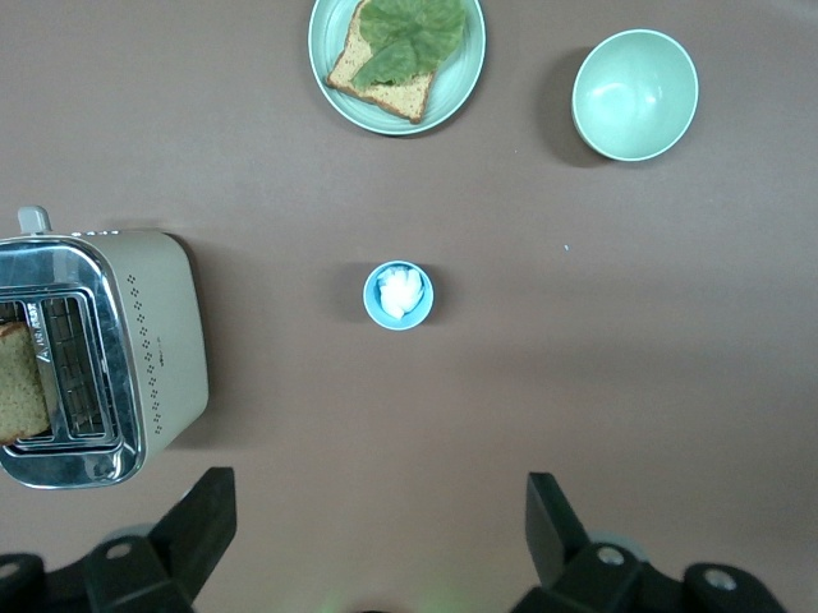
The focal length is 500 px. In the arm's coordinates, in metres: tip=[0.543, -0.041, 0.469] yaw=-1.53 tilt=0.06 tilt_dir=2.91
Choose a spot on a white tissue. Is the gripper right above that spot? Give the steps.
White tissue: at (399, 281)
Where the gripper would land: (410, 311)
Error right in the picture ≈ -0.013 m
Error up in the picture ≈ 0.037 m
Picture right, in the arm's axes = (cos(yaw), sin(yaw)) = (cos(-1.53), sin(-1.53)) = (0.041, -0.999)
Picture up, in the arm's axes = (-sin(yaw), cos(yaw)) = (0.999, 0.041)
Move = error right × picture right + error up × picture up = -0.013 × (0.041, -0.999) + 0.037 × (0.999, 0.041) = (0.036, 0.015) m
Goal = tip + move = (0.543, -0.041) + (0.036, 0.015) = (0.579, -0.026) m
Distance to move = √(0.036² + 0.015²) = 0.039 m
Lined up (within 0.02 m)? 0.039 ≥ 0.02, so no
